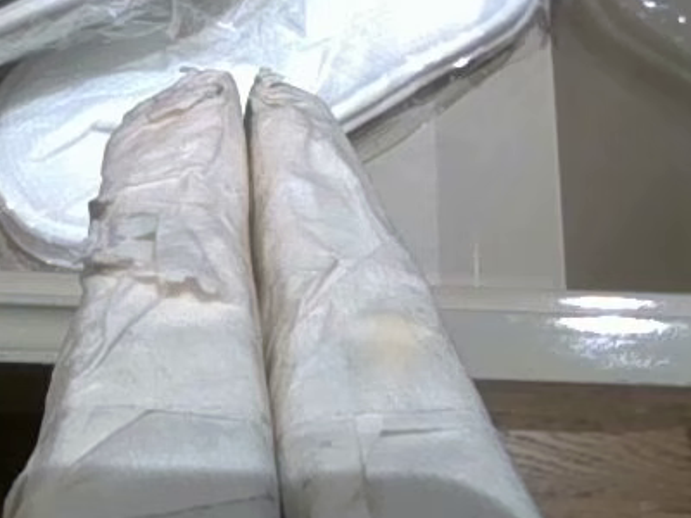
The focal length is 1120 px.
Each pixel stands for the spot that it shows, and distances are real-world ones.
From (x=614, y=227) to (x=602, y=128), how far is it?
0.043 metres

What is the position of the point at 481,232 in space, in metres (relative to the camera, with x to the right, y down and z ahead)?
(0.059, -0.013, 0.526)

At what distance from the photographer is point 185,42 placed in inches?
17.91

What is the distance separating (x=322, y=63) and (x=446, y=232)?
0.338 ft

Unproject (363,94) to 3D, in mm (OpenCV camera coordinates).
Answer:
(6, -71, 485)

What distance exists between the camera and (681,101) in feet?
1.369

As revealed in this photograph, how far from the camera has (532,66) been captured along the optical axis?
0.545 metres

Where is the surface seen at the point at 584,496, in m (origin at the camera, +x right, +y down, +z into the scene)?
(0.178, 0.182, 0.922)

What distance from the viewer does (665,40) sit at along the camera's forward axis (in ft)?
1.403

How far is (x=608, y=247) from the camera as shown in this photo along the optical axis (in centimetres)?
48.4

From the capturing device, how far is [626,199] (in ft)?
1.526

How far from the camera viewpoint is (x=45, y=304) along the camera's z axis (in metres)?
0.293

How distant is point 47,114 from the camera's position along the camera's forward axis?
45.8 centimetres

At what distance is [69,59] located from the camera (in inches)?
17.88
